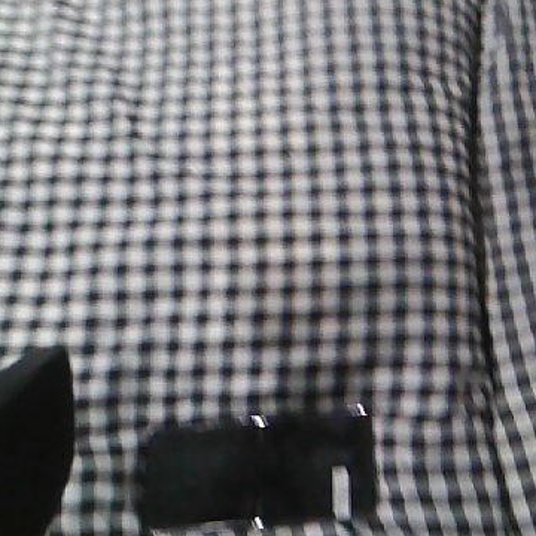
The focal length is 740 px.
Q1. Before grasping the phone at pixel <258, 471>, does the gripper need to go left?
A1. Yes.

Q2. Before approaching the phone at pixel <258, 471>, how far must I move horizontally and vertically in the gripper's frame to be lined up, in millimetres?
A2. 60 mm to the left and 281 mm down.

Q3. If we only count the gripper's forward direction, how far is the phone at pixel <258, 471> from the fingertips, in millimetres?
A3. 316 mm.

